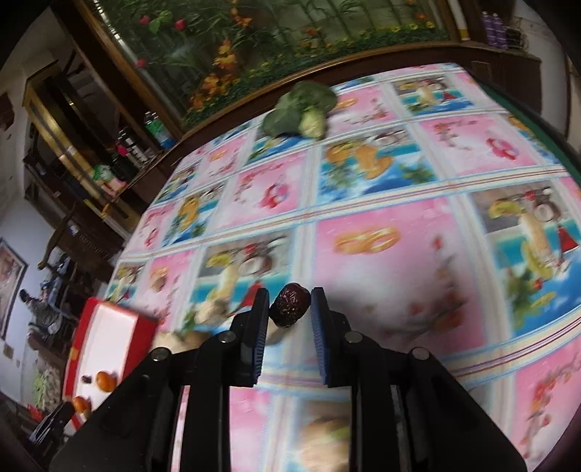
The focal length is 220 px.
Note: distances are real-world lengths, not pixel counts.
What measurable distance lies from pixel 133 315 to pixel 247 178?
25.6 cm

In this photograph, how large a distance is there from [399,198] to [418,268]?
73 mm

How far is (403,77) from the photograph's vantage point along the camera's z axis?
0.968 ft

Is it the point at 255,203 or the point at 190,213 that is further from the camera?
the point at 190,213

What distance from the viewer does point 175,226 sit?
36.0 cm

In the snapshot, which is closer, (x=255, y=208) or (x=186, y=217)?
(x=255, y=208)

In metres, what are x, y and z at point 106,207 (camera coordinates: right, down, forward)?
(-1.670, -0.295, 1.547)

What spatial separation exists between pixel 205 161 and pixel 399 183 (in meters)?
0.45

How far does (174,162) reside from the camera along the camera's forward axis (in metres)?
1.32

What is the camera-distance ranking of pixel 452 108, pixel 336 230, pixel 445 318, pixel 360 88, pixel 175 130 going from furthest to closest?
pixel 175 130
pixel 360 88
pixel 452 108
pixel 336 230
pixel 445 318

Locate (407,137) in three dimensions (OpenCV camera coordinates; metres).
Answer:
(0.146, -0.124, 0.225)

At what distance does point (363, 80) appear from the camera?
0.34 metres

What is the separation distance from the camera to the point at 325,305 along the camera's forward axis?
100 millimetres

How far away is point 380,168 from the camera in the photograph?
215mm

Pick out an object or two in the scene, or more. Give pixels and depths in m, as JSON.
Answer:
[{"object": "dark red date", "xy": [289, 307], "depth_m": 0.116}, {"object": "flowered tablecloth", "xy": [381, 254], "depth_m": 0.158}]

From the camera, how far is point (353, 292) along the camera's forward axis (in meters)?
0.15

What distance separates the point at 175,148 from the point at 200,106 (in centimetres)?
33.1

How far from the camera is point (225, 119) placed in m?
1.13
